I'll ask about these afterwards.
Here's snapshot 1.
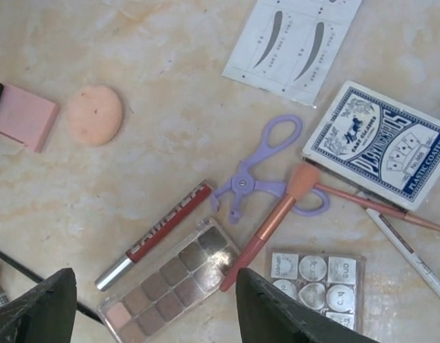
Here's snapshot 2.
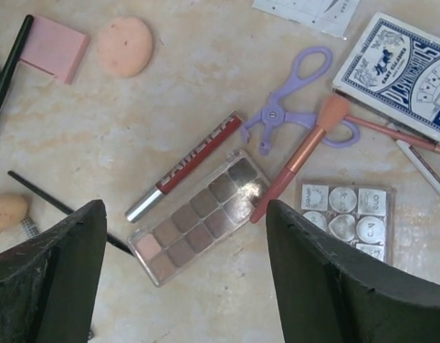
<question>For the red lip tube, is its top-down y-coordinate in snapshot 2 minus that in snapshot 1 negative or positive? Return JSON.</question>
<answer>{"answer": "negative"}</answer>
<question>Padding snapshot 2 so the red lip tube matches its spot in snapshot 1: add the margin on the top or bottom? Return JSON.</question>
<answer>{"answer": "top"}</answer>
